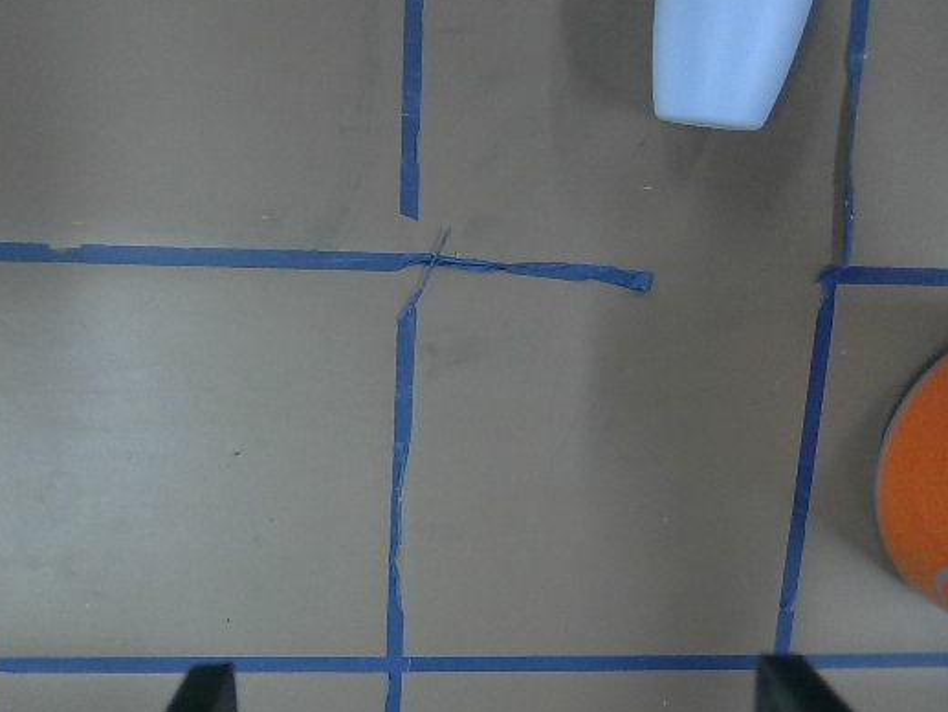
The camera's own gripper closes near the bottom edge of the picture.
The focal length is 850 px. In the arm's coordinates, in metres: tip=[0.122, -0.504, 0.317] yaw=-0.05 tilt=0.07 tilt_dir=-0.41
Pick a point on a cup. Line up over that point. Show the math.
Cup: at (736, 30)
Where the gripper would land: (413, 400)
Gap right in the image: about 0.149 m
Gap up in the image: about 0.181 m
Image right, in the arm's axes = (cos(yaw), sin(yaw)) = (cos(-0.05), sin(-0.05)) = (0.999, -0.050)
Image up, in the arm's axes = (-sin(yaw), cos(yaw)) = (0.050, 0.999)
Move = gap right * image right + gap up * image up = 0.149 * (0.999, -0.050) + 0.181 * (0.050, 0.999) = (0.158, 0.173) m
New position = tip + move = (0.122, -0.504) + (0.158, 0.173) = (0.280, -0.331) m
Distance to move = sqrt(0.158^2 + 0.173^2) = 0.234 m
Already lined up (within 0.02 m)? 0.234 >= 0.02, so no
